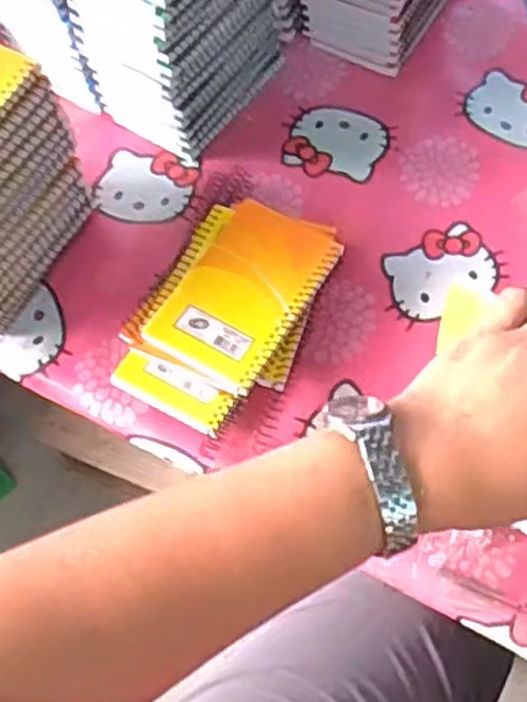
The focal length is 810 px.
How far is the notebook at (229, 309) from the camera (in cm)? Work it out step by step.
Opposite edges: (295, 218), (197, 372)
Actual size ≈ 12.6 cm
Apparent size = sqrt((295 - 197)^2 + (372 - 218)^2) = 183 px
Distance from the camera = focal length * actual size / apparent size = 810 * 12.6 / 183 = 55.8 cm
